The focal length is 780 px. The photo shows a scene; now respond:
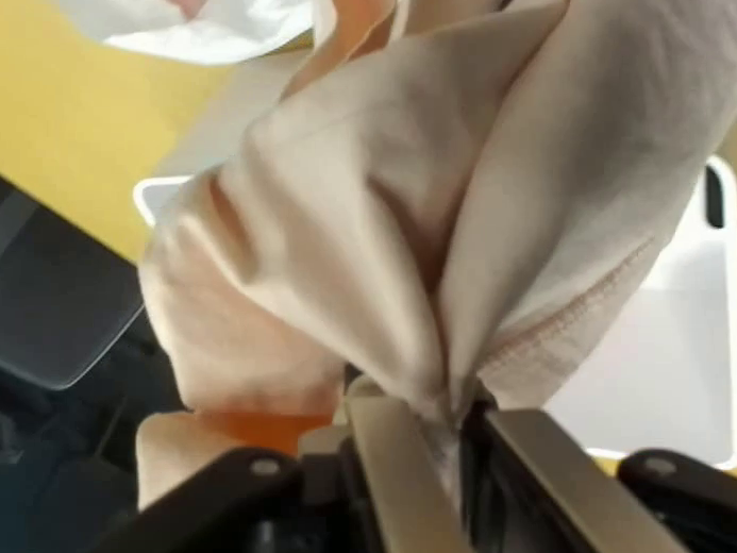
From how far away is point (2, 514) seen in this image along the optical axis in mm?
2981

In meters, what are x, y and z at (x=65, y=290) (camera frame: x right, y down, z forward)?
(-0.415, 0.019, 1.028)

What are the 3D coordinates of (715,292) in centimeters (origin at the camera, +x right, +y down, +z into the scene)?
(25.0, 1.3, 60.8)

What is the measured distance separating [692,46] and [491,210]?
0.159 feet

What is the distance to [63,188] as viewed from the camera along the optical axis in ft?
2.939

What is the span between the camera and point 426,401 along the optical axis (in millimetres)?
146

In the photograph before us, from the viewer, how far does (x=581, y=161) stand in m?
0.151

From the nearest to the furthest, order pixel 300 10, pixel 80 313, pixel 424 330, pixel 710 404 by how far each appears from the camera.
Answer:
pixel 424 330, pixel 300 10, pixel 710 404, pixel 80 313

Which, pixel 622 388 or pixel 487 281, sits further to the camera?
pixel 622 388

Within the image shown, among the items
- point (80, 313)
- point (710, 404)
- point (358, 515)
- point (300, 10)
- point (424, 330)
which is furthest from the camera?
point (80, 313)

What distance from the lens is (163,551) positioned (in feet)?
0.304

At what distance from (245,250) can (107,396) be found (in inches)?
137.26

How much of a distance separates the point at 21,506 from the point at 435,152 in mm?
3384

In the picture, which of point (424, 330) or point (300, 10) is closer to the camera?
point (424, 330)

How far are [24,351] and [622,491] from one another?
1011mm

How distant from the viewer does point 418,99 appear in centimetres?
15.3

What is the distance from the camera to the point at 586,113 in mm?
152

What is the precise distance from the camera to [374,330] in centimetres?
14.9

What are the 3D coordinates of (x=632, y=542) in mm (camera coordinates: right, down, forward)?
(32, 33, 99)

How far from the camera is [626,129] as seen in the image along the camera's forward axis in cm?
15.4

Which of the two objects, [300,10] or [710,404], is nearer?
[300,10]

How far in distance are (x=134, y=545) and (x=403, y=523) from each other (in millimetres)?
34

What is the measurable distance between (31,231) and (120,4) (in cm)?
60.8
